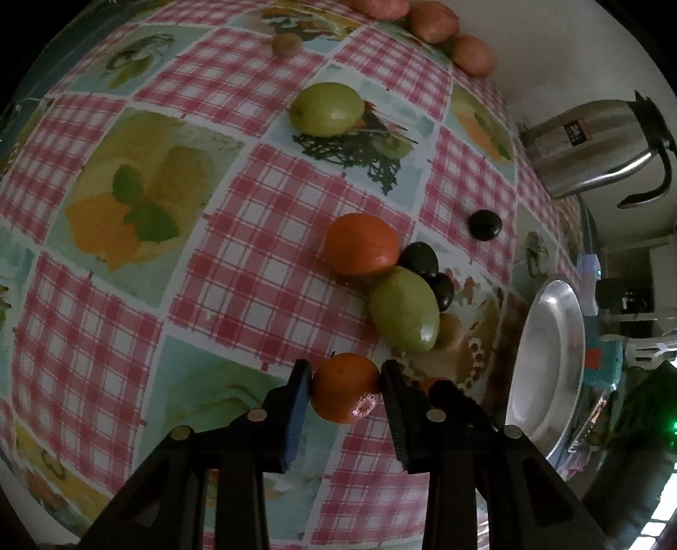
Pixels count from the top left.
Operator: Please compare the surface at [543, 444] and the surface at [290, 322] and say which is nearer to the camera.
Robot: The surface at [290, 322]
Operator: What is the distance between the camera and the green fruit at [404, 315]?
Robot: About 13.3 cm
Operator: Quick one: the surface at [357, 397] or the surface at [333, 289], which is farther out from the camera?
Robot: The surface at [333, 289]
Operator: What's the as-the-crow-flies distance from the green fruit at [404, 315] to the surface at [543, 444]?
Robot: About 30.7 cm
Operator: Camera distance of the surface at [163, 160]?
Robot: About 11.6 cm
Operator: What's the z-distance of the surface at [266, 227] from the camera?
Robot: About 14.1 cm
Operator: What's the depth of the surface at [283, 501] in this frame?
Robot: About 12.4 cm
